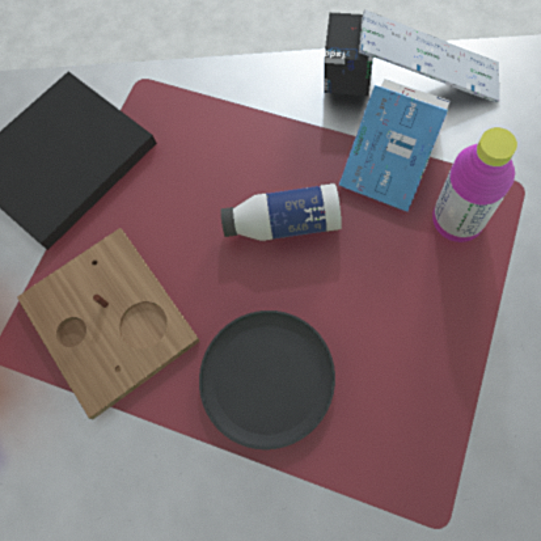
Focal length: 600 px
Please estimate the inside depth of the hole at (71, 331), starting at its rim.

1.0 centimeters

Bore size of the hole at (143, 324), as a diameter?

4.8 centimeters

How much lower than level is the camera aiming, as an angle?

71 deg

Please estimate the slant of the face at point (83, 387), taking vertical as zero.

90 deg

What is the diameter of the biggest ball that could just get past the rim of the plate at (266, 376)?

12.6 centimeters

